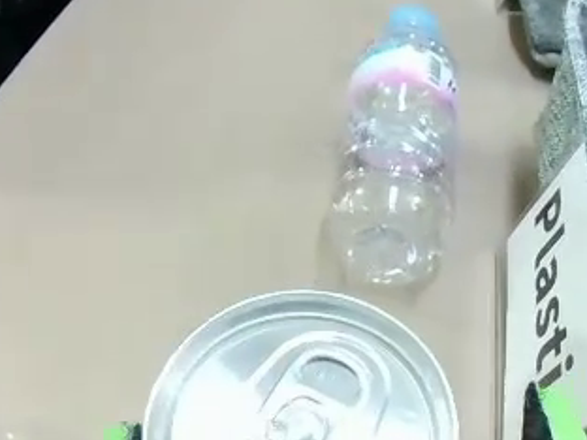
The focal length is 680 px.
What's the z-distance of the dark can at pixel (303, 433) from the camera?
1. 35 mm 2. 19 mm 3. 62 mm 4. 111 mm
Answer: 4.
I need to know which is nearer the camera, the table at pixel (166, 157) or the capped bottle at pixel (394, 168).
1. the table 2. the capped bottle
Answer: 2.
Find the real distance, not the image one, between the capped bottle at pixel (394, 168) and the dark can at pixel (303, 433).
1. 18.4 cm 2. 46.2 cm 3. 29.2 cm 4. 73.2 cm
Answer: 1.
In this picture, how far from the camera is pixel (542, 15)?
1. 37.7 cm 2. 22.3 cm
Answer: 1.
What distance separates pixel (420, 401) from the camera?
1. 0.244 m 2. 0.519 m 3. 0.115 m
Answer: 3.
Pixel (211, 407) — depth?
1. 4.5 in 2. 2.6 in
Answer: 1.
